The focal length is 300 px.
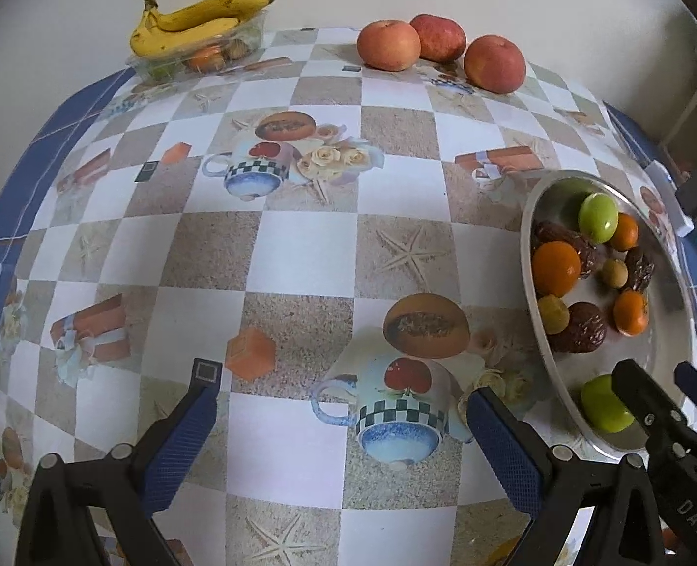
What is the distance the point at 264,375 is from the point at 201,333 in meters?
0.05

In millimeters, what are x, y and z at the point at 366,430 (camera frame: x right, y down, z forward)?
(10, 79, 148)

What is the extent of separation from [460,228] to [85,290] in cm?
29.6

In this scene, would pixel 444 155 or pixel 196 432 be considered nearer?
pixel 196 432

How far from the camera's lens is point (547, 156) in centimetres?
23.1

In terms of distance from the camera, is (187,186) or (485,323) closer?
(485,323)

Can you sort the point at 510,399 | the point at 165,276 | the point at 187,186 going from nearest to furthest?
the point at 510,399, the point at 165,276, the point at 187,186

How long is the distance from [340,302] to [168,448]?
12.7 cm

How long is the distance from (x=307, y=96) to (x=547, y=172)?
24.0cm

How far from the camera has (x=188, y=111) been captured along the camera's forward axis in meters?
0.25

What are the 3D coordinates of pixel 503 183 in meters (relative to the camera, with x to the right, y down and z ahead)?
(0.130, -0.084, 0.220)

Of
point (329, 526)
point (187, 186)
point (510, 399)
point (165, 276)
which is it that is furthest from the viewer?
point (187, 186)

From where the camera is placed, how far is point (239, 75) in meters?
0.28

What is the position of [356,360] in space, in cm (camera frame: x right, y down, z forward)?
(0.5, 4.3, 16.4)

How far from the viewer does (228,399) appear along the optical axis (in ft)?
0.50

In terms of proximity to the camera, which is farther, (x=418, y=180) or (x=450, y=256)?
(x=418, y=180)

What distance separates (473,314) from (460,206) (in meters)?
0.08

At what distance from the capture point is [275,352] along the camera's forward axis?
0.540 feet

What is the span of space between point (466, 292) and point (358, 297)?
0.07m

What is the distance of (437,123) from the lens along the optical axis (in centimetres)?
23.8

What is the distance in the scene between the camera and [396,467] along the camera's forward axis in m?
0.14

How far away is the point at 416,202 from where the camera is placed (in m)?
0.21

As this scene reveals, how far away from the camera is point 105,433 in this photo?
0.447ft
